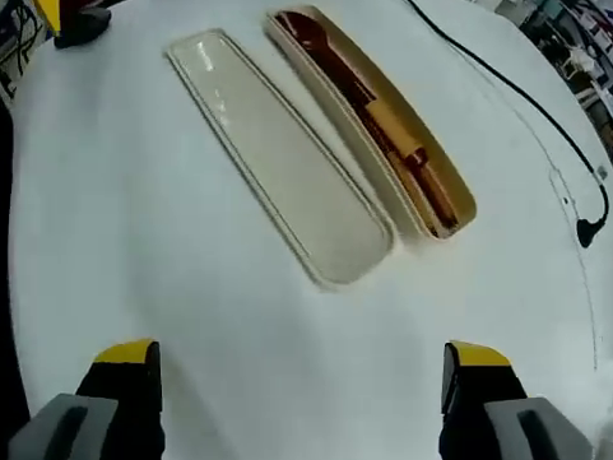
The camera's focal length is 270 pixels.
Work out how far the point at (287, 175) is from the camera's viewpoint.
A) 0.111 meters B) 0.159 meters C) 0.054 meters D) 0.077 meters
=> B
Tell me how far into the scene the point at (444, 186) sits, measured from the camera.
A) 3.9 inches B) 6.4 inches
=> B
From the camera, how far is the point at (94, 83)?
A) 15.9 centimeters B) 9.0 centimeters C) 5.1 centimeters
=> A
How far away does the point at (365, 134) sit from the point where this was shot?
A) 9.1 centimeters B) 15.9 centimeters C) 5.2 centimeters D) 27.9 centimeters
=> B
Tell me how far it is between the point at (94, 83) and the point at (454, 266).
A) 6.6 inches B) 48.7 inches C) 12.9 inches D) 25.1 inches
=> C
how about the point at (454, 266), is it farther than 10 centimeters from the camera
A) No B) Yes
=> B
